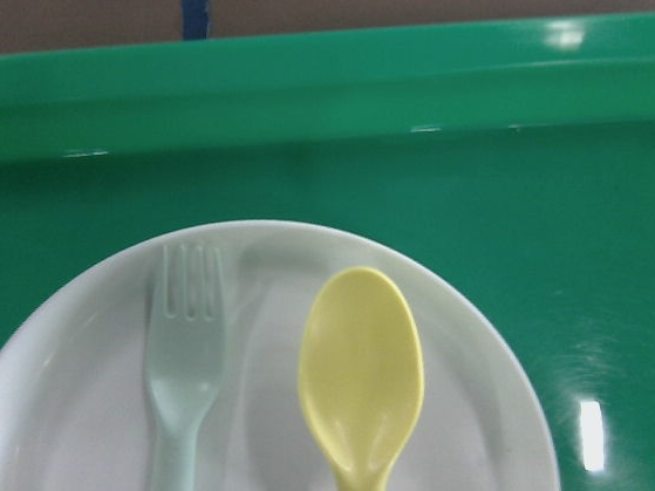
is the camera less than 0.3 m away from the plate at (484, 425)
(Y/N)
Y
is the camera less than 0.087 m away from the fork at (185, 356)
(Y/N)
N
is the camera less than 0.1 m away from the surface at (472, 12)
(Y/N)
N
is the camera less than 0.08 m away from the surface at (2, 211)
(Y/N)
N
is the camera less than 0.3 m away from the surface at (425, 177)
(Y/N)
Y
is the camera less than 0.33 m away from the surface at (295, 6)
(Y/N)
Y
